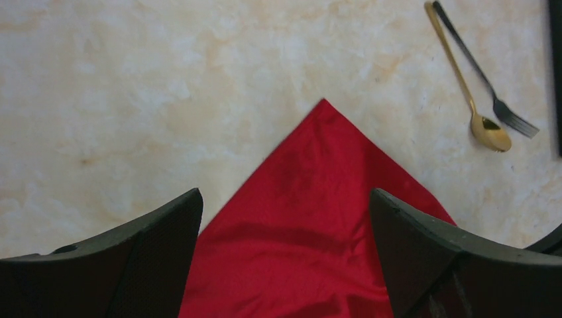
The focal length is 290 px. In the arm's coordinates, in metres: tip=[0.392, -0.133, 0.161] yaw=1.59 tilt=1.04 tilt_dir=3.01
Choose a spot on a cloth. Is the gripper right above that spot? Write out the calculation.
Cloth: at (285, 263)
Spot straight below the gripper: (250, 199)
Offset right in the image ≈ 0.038 m
Offset up in the image ≈ -0.064 m
Image right, in the arm's axes = (cos(yaw), sin(yaw)) = (cos(1.59), sin(1.59)) = (-0.019, 1.000)
Image up, in the arm's axes = (-sin(yaw), cos(yaw)) = (-1.000, -0.019)
Move = offset right × image right + offset up × image up = 0.038 × (-0.019, 1.000) + (-0.064) × (-1.000, -0.019) = (0.063, 0.039) m
Target = tip + move = (0.392, -0.133) + (0.063, 0.039) = (0.455, -0.094) m
Distance to move = √(0.063² + 0.039²) = 0.074 m
Lined up (within 0.02 m)? 0.074 ≥ 0.02, so no
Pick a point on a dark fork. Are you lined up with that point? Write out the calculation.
Dark fork: at (508, 117)
Spot straight below the gripper: (250, 199)
Offset right in the image ≈ 0.338 m
Offset up in the image ≈ 0.109 m
Image right, in the arm's axes = (cos(yaw), sin(yaw)) = (cos(1.59), sin(1.59)) = (-0.019, 1.000)
Image up, in the arm's axes = (-sin(yaw), cos(yaw)) = (-1.000, -0.019)
Move = offset right × image right + offset up × image up = 0.338 × (-0.019, 1.000) + 0.109 × (-1.000, -0.019) = (-0.115, 0.336) m
Target = tip + move = (0.392, -0.133) + (-0.115, 0.336) = (0.277, 0.203) m
Distance to move = √((-0.115)² + 0.336²) = 0.355 m
Lined up (within 0.02 m)? 0.355 ≥ 0.02, so no
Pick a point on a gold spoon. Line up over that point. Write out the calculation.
Gold spoon: at (488, 132)
Spot straight below the gripper: (250, 199)
Offset right in the image ≈ 0.290 m
Offset up in the image ≈ 0.082 m
Image right, in the arm's axes = (cos(yaw), sin(yaw)) = (cos(1.59), sin(1.59)) = (-0.019, 1.000)
Image up, in the arm's axes = (-sin(yaw), cos(yaw)) = (-1.000, -0.019)
Move = offset right × image right + offset up × image up = 0.290 × (-0.019, 1.000) + 0.082 × (-1.000, -0.019) = (-0.088, 0.288) m
Target = tip + move = (0.392, -0.133) + (-0.088, 0.288) = (0.304, 0.155) m
Distance to move = √((-0.088)² + 0.288²) = 0.301 m
Lined up already (within 0.02 m)? 0.301 ≥ 0.02, so no
